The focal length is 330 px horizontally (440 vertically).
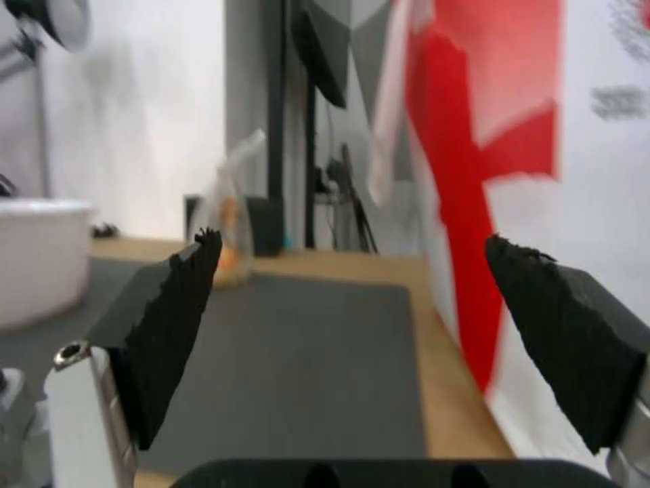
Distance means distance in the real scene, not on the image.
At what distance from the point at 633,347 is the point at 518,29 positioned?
154 mm

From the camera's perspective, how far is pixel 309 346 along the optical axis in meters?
0.28

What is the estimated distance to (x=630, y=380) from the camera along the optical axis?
2.84 inches

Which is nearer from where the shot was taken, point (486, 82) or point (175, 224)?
point (486, 82)

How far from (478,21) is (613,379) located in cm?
17.3

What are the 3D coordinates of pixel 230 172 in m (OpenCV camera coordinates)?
(-0.143, -0.076, 0.495)

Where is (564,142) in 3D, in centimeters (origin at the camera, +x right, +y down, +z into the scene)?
(11.9, -3.6, 16.4)

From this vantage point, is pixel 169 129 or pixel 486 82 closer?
pixel 486 82

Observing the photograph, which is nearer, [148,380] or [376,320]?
[148,380]

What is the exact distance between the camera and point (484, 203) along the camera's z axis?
0.20m

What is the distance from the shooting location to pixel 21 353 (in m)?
0.31

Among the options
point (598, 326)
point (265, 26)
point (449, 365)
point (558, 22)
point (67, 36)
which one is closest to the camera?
point (598, 326)

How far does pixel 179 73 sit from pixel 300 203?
70.9cm

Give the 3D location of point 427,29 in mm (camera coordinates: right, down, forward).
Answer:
(70, -109, 228)

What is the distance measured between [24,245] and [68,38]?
557 mm

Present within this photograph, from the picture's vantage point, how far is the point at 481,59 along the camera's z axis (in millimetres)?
194

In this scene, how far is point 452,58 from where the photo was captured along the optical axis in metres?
0.21

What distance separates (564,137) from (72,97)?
112.0 cm

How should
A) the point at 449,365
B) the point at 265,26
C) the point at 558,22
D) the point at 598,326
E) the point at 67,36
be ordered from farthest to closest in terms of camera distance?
the point at 265,26 > the point at 67,36 > the point at 449,365 > the point at 558,22 > the point at 598,326

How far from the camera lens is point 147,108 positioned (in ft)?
2.83

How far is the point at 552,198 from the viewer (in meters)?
0.17

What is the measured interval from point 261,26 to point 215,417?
98.3 cm

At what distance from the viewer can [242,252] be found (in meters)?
0.52
